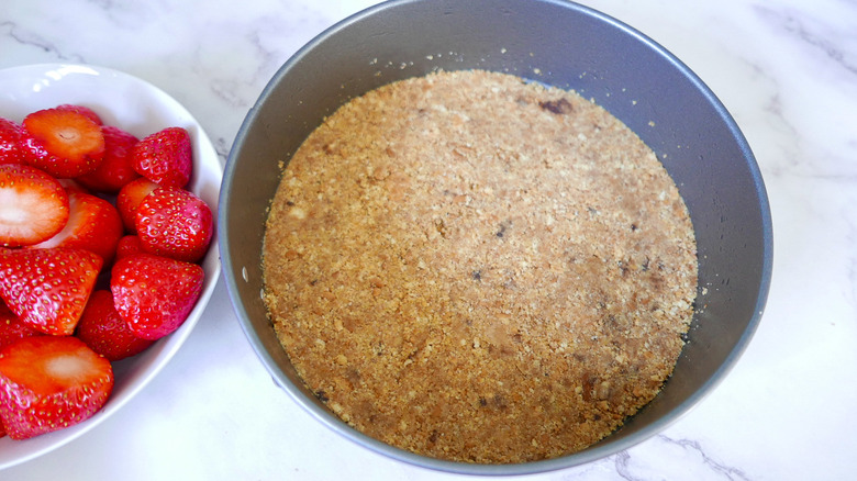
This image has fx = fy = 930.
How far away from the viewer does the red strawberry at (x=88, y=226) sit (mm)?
The depth is 427 mm.

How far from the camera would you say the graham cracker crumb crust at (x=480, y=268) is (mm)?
It's roughly 455 mm from the lens.

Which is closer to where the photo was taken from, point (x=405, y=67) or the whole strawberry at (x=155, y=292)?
I'd say the whole strawberry at (x=155, y=292).

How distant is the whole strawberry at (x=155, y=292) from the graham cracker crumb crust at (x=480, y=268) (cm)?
I get 15.3 cm.

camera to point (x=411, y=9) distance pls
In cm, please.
It's about 46.9 cm away.

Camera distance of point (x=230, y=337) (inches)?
The camera is 17.9 in from point (x=230, y=337).

